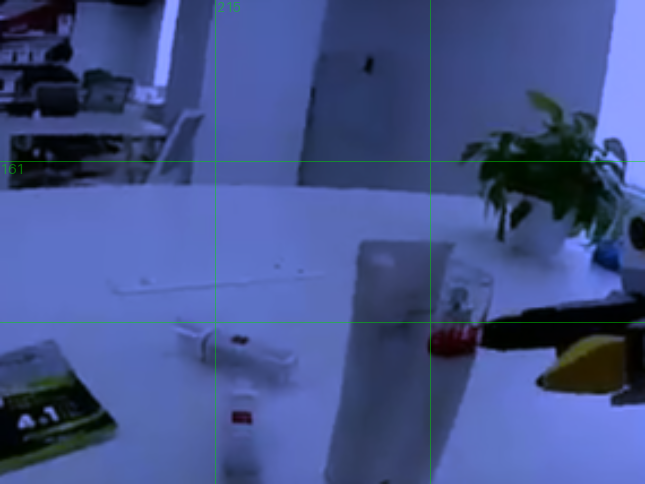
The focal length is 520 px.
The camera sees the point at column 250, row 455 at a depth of 31.5 cm.
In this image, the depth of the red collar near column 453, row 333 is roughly 29.4 cm.
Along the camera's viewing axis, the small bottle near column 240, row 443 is 32.4 cm out.
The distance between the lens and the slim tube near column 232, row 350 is 45.4 cm.
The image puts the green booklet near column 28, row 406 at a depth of 34.5 cm.
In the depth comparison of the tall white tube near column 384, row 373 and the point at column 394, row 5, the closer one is the tall white tube near column 384, row 373.
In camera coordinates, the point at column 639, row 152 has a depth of 221.4 cm.
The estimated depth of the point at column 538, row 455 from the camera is 39.7 cm.
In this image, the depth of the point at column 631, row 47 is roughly 218.1 cm.
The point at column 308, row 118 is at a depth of 425.5 cm.
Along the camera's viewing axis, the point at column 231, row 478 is 32.7 cm out.
